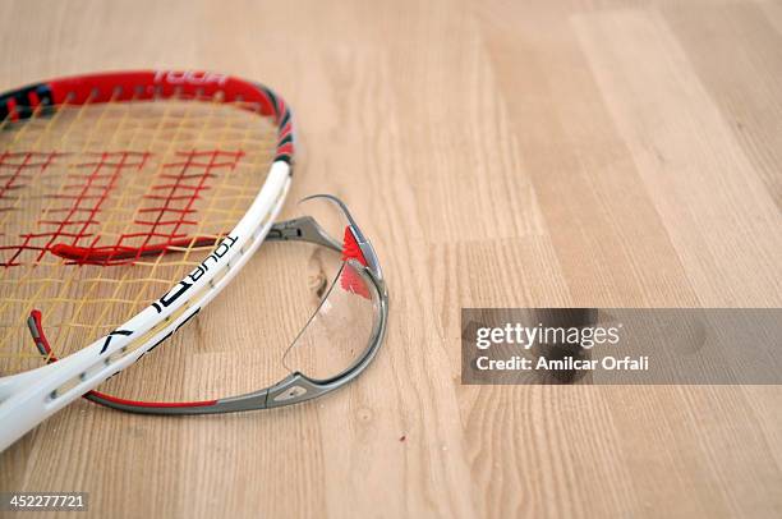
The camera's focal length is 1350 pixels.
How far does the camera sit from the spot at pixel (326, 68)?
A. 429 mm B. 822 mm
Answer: B
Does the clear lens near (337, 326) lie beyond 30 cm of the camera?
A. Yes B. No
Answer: A
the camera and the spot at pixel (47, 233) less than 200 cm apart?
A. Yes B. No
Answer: A
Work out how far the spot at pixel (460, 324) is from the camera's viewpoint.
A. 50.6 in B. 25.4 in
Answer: B
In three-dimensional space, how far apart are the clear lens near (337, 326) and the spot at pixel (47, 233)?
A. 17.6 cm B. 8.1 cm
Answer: A
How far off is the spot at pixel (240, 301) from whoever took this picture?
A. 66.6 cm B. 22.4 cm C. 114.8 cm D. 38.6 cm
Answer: A
